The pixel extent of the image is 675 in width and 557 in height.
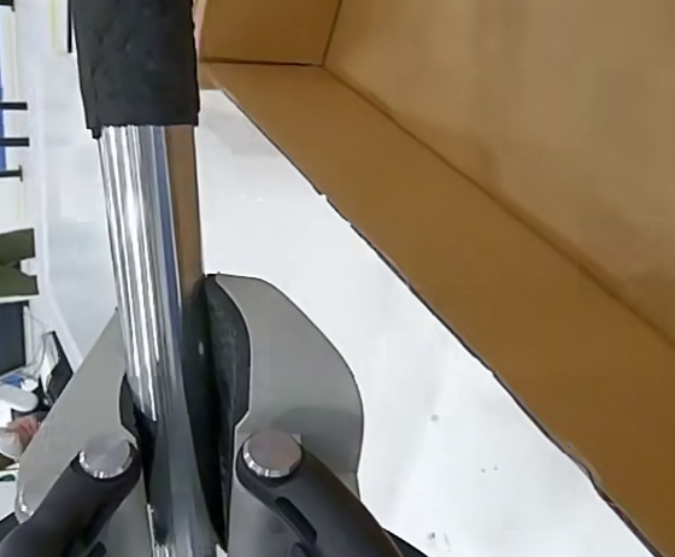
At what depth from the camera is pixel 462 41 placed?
206mm

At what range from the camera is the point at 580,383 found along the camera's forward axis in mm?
143

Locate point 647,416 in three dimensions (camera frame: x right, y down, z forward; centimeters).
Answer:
(7.0, 3.1, 14.1)

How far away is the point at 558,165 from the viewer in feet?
0.61

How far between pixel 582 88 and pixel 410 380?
0.14 meters

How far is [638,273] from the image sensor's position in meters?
0.17

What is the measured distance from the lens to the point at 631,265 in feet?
0.57

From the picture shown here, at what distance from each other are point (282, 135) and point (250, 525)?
141 mm

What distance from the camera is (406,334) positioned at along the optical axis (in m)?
0.26

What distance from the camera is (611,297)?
17.7cm

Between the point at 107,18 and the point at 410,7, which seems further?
the point at 410,7

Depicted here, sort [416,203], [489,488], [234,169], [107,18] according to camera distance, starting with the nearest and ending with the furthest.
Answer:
[107,18] < [416,203] < [489,488] < [234,169]

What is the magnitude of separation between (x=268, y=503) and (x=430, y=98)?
18.0 cm

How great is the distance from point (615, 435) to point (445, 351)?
0.11 m

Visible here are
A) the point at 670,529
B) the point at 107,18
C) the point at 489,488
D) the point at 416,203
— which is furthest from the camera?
the point at 489,488

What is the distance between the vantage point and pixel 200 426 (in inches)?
3.81

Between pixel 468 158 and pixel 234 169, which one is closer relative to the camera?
pixel 468 158

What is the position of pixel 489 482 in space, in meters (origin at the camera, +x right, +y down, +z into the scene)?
(0.057, 0.077, 0.233)

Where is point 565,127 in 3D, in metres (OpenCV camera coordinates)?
(0.066, -0.046, 0.182)

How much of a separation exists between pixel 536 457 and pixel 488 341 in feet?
0.30

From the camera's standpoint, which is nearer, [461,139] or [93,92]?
[93,92]

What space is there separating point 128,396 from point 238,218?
28.5cm

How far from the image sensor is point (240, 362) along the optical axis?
3.57 inches
